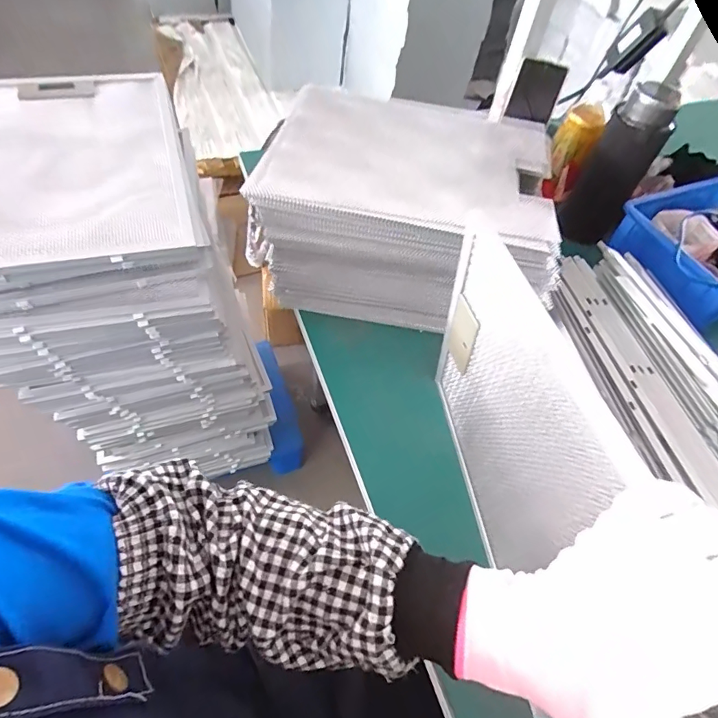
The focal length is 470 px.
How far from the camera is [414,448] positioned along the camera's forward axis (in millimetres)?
719

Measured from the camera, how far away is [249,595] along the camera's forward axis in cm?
28.1

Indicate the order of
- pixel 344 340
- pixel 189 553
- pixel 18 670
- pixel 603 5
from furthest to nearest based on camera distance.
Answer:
pixel 603 5 → pixel 344 340 → pixel 189 553 → pixel 18 670

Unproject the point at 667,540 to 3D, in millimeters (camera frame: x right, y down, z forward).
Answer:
(147, 86, 222)

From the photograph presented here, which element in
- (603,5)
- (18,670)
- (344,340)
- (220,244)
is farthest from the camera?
(220,244)

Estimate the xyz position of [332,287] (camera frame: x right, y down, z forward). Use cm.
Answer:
(-3.4, -9.2, 60.4)

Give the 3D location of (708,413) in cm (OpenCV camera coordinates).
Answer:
(39.1, 6.1, 52.3)

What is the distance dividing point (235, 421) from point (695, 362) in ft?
2.315

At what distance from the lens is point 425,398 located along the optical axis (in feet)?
2.255

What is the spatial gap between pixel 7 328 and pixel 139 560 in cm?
34.5

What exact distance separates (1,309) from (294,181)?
360 millimetres

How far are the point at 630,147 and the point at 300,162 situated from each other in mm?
443

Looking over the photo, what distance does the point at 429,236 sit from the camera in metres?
0.522

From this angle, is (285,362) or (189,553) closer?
(189,553)

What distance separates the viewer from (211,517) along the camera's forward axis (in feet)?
0.984

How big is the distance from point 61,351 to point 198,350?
151 millimetres

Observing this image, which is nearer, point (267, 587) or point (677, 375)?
point (267, 587)

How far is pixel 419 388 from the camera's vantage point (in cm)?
68.5

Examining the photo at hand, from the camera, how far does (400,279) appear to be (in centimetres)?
58.1

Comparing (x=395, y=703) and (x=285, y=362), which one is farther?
(x=285, y=362)

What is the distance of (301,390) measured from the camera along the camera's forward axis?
1505 millimetres

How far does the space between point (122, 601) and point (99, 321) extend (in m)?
0.331

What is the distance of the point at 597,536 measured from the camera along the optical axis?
9.85 inches
